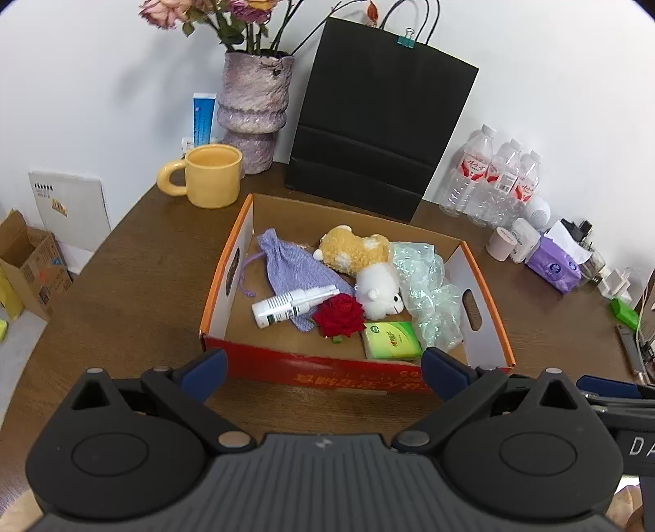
Q1. Note to self: check how much farther the spot at pixel (x=571, y=190) is from the camera than the spot at pixel (x=442, y=144). Give it in centimetres. Tell me briefly.
A1. The spot at pixel (x=571, y=190) is 12.9 cm farther back.

Q2. Range to the spot at pixel (x=464, y=181)? Give it in centimetres. Tell me briefly.
A2. The depth is 58.7 cm.

Q3. depth of the spot at pixel (x=507, y=140)
Give it in centimetres. Tell me briefly.
A3. It's roughly 54.6 cm from the lens.

Q4. Work out which of the spot at pixel (x=196, y=307) and the spot at pixel (x=285, y=481) is closer to the camera. Tell me briefly.
A4. The spot at pixel (x=285, y=481) is closer to the camera.

Q5. Estimate the real-world distance between the spot at pixel (x=461, y=192) and the spot at pixel (x=571, y=190). Give it in centimetres. Tell me briefly.
A5. They're about 35.3 cm apart.

